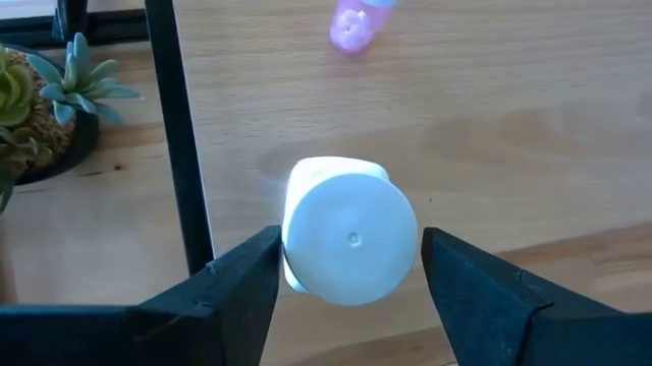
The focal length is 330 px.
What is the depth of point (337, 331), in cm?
33.2
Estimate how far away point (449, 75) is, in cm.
18.6
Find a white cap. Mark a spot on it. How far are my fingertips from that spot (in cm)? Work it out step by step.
Where the fingertips would meet: at (358, 243), depth ≈ 11.0 cm
White cap: at (349, 220), depth ≈ 9.5 cm
Forward = object depth − fingertip depth = 9.5 − 11.0 = -1.5 cm
Right of the fingertips ≈ -0.4 cm
Down from the fingertips ≈ -0.9 cm
Straight-line distance = √(forward² + right² + down²) = √((-1.5)² + (-0.4)² + (-0.9)²) = 1.8 cm
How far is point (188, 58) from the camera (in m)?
0.168
